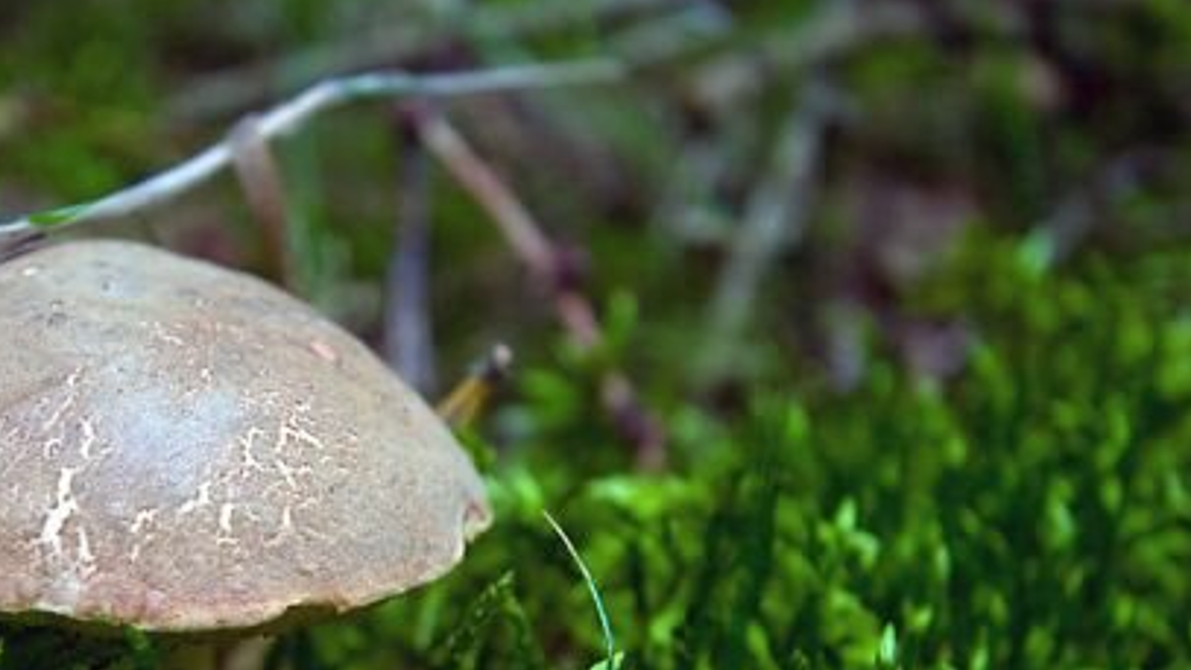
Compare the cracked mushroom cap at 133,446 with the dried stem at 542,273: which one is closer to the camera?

The cracked mushroom cap

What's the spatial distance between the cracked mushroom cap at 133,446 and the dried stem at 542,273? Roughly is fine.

114 mm

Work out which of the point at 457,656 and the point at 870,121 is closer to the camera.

The point at 457,656

